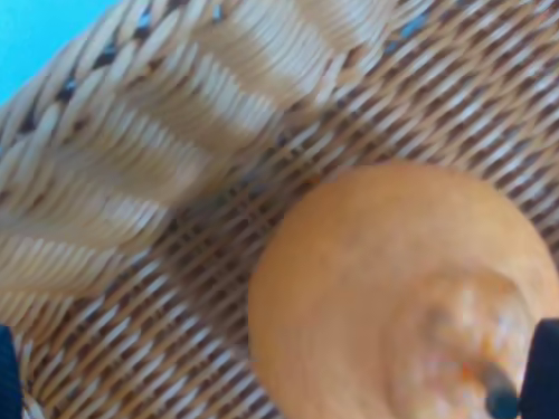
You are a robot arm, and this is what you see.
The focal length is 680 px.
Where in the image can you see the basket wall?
(114, 133)
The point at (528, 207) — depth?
~21.4 cm
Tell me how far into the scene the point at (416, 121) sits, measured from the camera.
~21.1 cm
